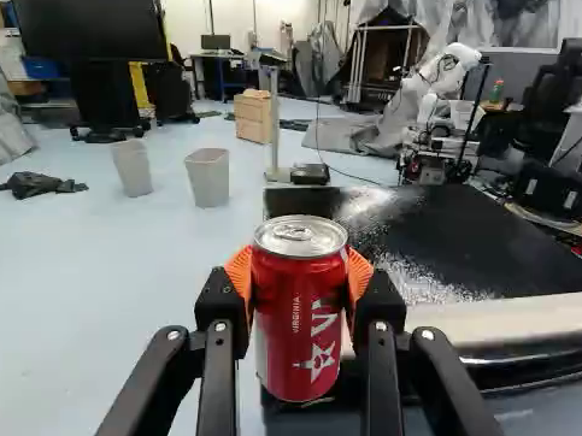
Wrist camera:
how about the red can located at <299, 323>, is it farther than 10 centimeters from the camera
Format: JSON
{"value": true}
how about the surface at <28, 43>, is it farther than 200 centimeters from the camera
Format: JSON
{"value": true}
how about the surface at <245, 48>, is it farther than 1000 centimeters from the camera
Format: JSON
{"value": false}
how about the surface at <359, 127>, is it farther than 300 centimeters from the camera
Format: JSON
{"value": true}
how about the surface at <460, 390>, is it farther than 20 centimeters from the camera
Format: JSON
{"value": false}
